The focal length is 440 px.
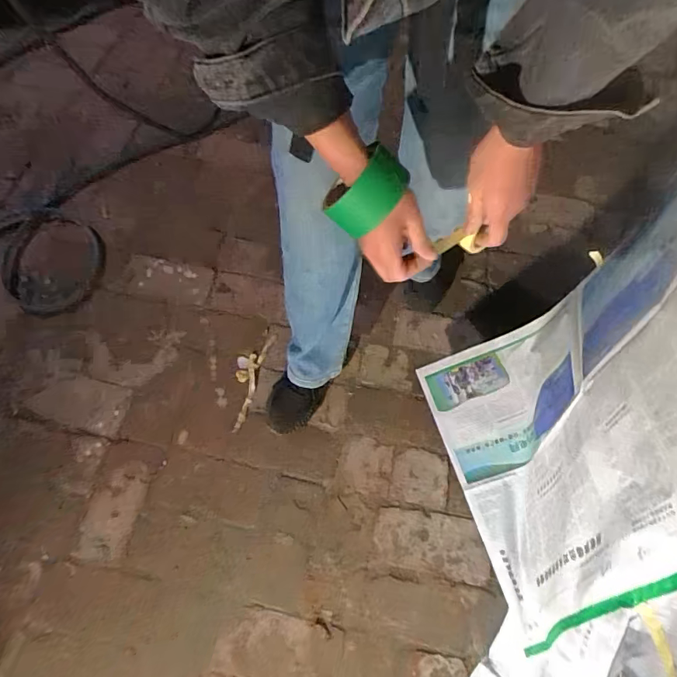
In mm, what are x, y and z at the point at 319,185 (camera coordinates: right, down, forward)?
(-26, -205, 586)

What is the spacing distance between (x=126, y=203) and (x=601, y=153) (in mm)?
1365

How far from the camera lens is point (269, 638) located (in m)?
0.78

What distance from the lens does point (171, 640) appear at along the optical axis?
76.2cm

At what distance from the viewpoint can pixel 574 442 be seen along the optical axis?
0.65 m

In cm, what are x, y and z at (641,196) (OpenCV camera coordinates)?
(87.8, -41.0, 126.2)

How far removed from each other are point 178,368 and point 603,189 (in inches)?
50.61

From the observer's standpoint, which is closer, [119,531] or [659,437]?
[659,437]

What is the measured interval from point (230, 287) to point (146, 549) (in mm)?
611

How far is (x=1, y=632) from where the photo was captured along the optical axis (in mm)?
702

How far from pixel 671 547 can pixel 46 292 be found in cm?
125.6

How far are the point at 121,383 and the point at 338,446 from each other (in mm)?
491

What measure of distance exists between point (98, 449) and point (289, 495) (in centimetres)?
39.3

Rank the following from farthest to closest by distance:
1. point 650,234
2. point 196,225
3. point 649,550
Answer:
1. point 196,225
2. point 650,234
3. point 649,550

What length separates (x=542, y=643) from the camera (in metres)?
0.71

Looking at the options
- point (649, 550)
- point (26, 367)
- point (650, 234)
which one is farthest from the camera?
point (26, 367)

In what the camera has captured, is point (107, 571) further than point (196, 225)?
No

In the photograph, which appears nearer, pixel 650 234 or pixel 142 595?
pixel 650 234

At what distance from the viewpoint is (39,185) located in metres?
1.18

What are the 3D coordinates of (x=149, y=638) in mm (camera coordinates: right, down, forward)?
(-329, 522, 759)

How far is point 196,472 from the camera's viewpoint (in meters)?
0.88

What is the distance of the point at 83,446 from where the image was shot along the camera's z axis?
0.86 meters

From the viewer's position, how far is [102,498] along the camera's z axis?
0.83 metres
